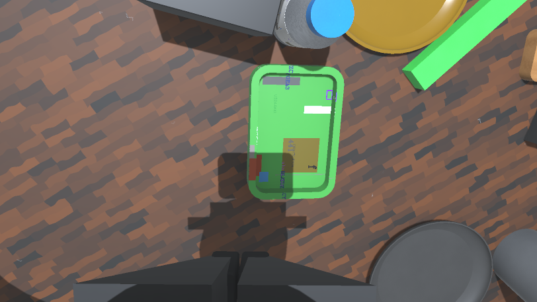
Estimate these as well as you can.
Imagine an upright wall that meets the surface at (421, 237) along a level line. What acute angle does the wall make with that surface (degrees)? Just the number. 90
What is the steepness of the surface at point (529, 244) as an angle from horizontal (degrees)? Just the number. 87
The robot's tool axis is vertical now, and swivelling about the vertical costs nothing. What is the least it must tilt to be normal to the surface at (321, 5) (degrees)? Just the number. 0
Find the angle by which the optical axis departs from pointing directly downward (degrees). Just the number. 19
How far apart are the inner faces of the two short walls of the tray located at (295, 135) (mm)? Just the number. 121
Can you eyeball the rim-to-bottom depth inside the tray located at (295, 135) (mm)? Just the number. 12
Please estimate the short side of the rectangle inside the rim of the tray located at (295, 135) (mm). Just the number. 76
